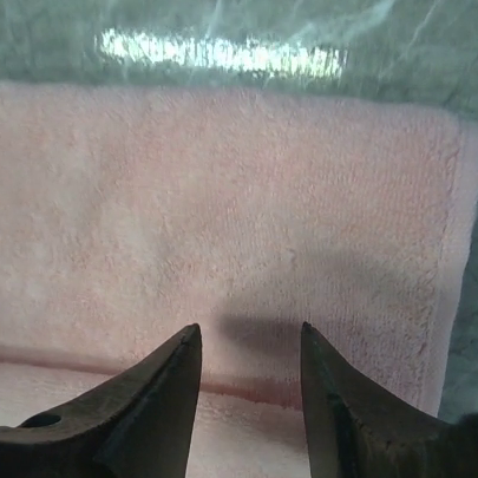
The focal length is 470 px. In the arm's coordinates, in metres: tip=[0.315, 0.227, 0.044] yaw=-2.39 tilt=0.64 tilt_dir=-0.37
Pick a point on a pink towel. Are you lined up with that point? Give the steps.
Pink towel: pixel (63, 224)
Going straight down, the gripper lands at: (260, 325)
Error right in the image ≈ -0.078 m
Error up in the image ≈ 0.031 m
Image right, in the arm's axes = (cos(yaw), sin(yaw)) = (cos(-2.39), sin(-2.39)) = (-0.731, -0.683)
Image up, in the arm's axes = (-sin(yaw), cos(yaw)) = (0.683, -0.731)
Move = error right × image right + error up × image up = -0.078 × (-0.731, -0.683) + 0.031 × (0.683, -0.731) = (0.078, 0.031) m
New position = tip + move = (0.315, 0.227) + (0.078, 0.031) = (0.393, 0.258) m
Distance to move = √(0.078² + 0.031²) = 0.084 m
Lined up (within 0.02 m)? 0.084 ≥ 0.02, so no
